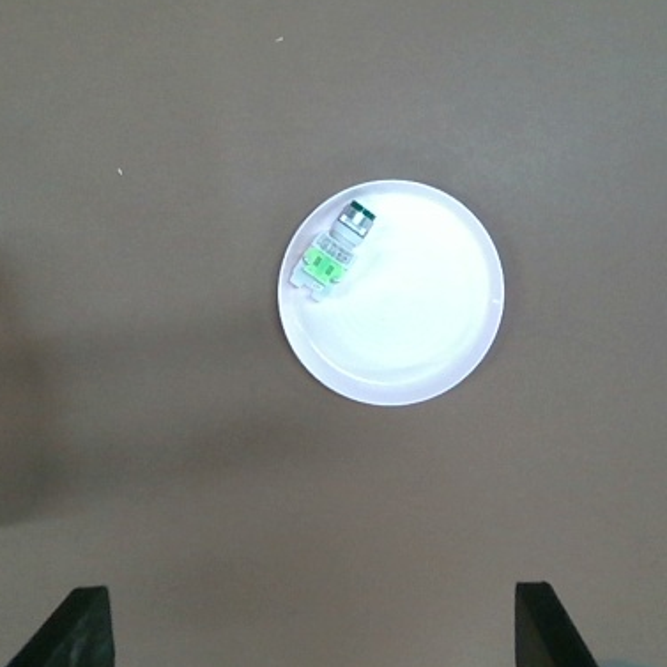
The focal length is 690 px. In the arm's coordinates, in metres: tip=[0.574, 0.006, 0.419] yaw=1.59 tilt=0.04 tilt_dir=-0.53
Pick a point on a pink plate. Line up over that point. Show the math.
Pink plate: at (416, 328)
Where the gripper would land: (353, 341)
Gap right in the picture ≈ 0.053 m
Gap up in the picture ≈ 0.011 m
Picture right, in the arm's axes = (cos(yaw), sin(yaw)) = (cos(1.59), sin(1.59)) = (-0.019, 1.000)
Picture up, in the arm's axes = (-sin(yaw), cos(yaw)) = (-1.000, -0.019)
Move = gap right * picture right + gap up * picture up = 0.053 * (-0.019, 1.000) + 0.011 * (-1.000, -0.019) = (-0.012, 0.053) m
New position = tip + move = (0.574, 0.006) + (-0.012, 0.053) = (0.562, 0.059) m
Distance to move = sqrt((-0.012)^2 + 0.053^2) = 0.054 m
Lined up already (within 0.02 m)? 0.054 >= 0.02, so no
